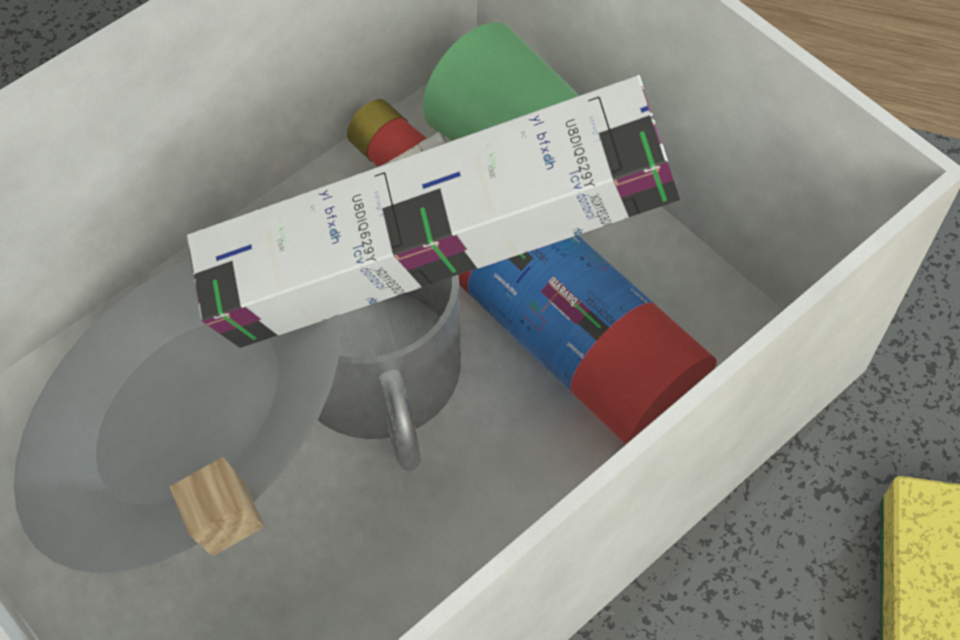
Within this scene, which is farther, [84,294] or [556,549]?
[84,294]

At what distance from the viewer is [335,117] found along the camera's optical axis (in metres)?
0.75

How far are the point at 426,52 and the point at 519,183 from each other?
9.85 inches

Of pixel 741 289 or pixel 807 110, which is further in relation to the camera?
pixel 741 289

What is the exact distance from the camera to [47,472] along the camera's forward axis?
0.61m

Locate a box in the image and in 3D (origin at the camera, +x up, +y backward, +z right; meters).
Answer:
[433,215], at (0.042, -0.546, -0.019)

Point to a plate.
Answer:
(160, 424)

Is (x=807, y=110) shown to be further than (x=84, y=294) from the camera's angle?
No

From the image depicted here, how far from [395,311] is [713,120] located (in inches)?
7.46

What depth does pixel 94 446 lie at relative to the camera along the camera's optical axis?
62.0 centimetres

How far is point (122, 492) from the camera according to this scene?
1.947ft

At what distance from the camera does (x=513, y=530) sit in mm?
648

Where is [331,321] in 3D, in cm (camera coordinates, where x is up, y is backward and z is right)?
(-0.1, -58.5, -6.4)

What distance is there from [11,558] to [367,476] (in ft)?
0.57

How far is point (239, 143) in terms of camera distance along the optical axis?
27.62 inches

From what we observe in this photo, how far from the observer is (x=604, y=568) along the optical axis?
1.884ft

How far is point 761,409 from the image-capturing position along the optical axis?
0.58m

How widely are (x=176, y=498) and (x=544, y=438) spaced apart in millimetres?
213

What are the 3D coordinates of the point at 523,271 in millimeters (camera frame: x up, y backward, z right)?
(24, -656, 21)
